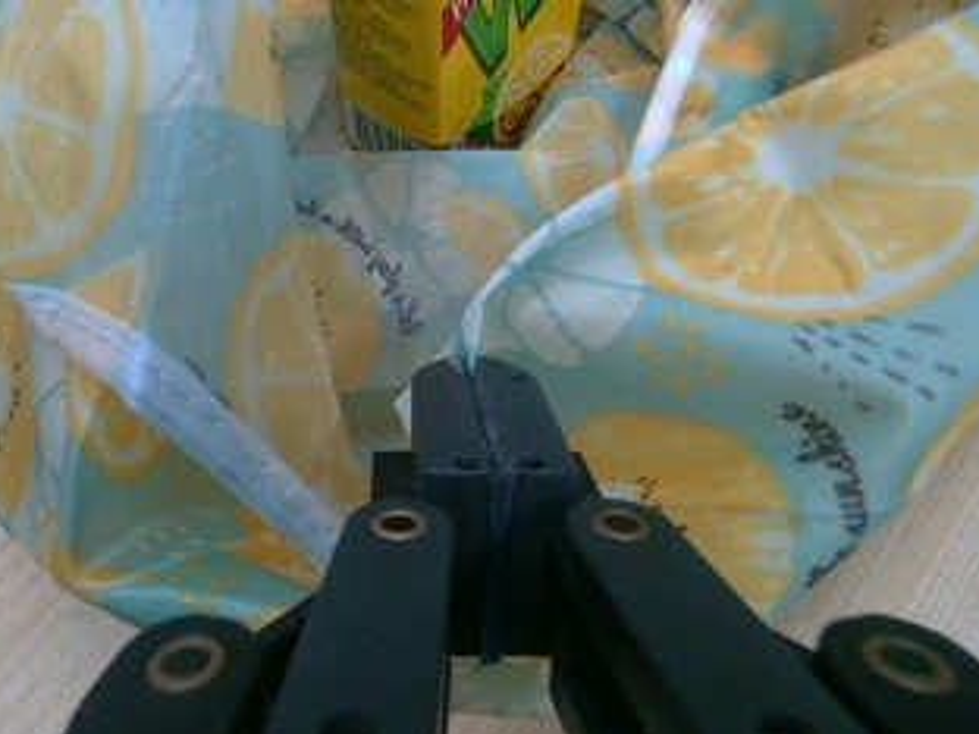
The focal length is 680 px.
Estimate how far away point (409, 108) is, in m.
0.18
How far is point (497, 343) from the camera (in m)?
0.14
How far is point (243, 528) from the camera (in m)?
0.14
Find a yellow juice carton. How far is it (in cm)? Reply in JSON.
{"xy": [450, 64], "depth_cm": 16.8}
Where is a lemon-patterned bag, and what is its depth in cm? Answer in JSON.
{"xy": [751, 252], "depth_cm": 13.8}
